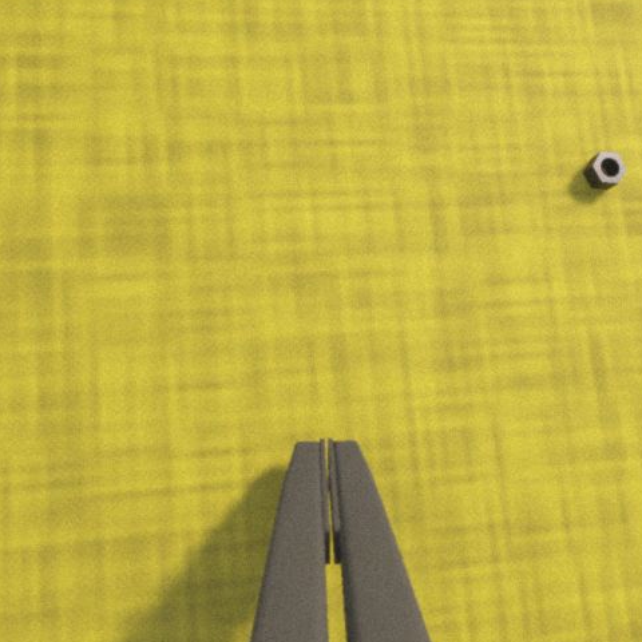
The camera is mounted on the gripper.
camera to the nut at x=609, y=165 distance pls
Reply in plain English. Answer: Somewhere near 16 cm.
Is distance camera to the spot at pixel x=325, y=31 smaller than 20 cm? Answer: Yep.
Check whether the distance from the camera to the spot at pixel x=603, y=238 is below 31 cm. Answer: Yep.
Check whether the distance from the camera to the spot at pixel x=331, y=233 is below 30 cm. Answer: Yep.
